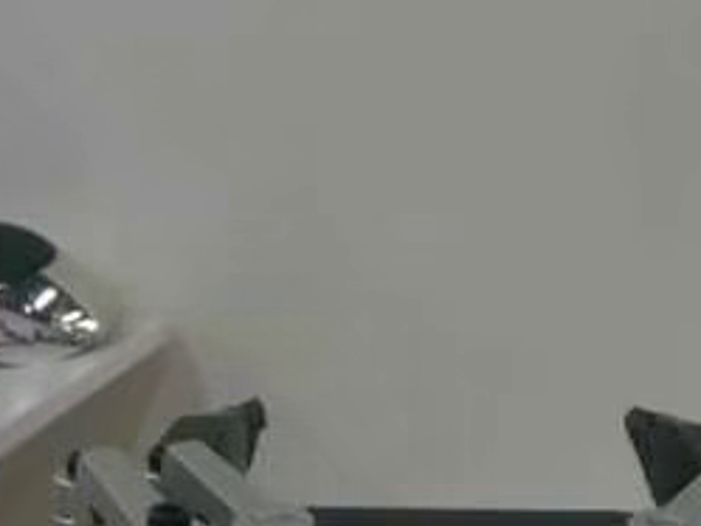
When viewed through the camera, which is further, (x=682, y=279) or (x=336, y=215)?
(x=336, y=215)

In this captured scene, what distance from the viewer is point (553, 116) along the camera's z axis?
698mm

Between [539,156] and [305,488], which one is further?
[305,488]

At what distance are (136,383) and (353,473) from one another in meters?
0.203

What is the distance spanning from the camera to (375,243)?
75.0 cm

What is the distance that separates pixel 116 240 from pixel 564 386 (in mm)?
393

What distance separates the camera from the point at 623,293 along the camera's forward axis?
0.709m

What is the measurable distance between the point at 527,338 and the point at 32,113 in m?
0.460

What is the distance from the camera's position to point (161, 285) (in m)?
0.802

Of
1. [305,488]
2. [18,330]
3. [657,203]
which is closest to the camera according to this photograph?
[657,203]

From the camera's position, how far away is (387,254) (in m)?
0.749

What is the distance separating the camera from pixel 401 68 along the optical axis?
28.37 inches

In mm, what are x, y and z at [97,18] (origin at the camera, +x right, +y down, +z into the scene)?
(-211, -205, 776)

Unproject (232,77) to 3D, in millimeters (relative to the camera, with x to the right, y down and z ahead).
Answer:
(-95, -152, 756)

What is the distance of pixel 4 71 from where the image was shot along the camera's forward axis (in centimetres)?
80.5

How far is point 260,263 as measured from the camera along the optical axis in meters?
0.777

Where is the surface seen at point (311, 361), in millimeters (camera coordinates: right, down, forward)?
(-31, 80, 781)

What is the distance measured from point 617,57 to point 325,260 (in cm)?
28.1

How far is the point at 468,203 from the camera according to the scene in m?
0.726

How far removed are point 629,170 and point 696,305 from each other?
0.116 meters

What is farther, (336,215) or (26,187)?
(26,187)

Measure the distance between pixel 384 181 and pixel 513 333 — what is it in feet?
0.520

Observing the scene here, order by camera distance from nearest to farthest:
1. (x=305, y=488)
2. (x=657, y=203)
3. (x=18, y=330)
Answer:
(x=657, y=203) → (x=18, y=330) → (x=305, y=488)
